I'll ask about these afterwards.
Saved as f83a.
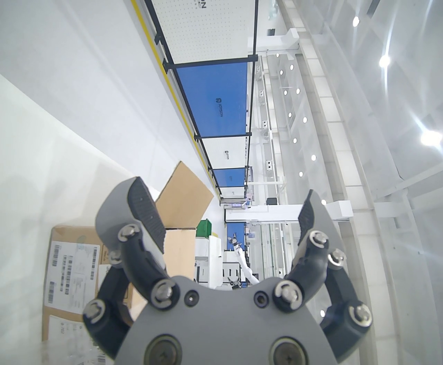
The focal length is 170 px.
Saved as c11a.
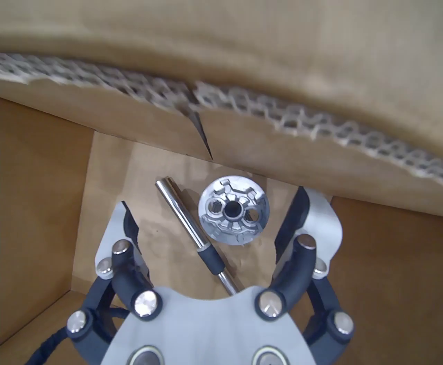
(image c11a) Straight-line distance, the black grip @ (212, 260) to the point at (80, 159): 0.19 meters.
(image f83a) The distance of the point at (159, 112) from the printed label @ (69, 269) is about 2.04 meters.
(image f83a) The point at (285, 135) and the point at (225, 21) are 6.20 meters apart.
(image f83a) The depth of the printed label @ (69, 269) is 0.23 meters.
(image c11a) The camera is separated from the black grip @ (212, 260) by 0.19 meters.
